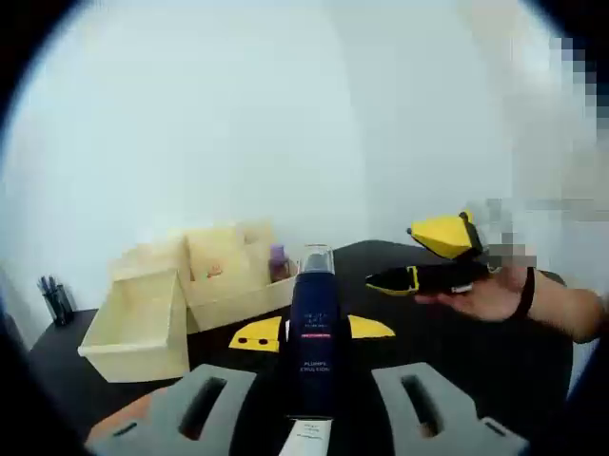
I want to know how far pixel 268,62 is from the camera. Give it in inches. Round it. I'd say 19in.
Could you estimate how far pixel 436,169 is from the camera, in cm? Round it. Close to 46cm.
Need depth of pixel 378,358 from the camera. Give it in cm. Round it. Somewhere near 6cm.
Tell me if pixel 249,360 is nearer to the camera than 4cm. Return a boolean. false
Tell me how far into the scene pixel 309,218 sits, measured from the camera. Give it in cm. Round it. Maybe 62cm.
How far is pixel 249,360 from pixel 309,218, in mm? Somewhere around 557mm.
